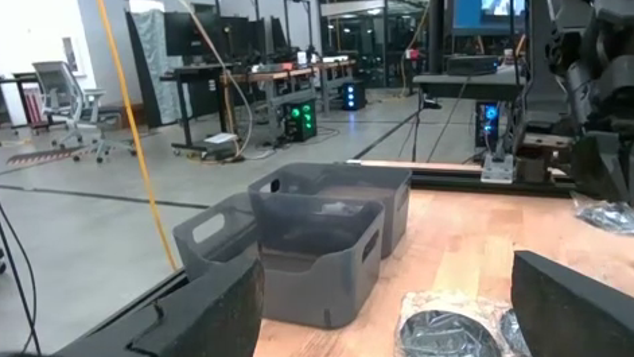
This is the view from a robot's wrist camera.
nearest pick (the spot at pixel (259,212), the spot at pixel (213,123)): spot at pixel (259,212)
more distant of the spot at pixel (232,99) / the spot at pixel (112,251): spot at pixel (232,99)
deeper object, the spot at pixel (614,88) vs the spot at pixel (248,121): spot at pixel (248,121)
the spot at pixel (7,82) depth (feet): 16.0
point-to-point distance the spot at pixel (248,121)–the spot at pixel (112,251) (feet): 7.3
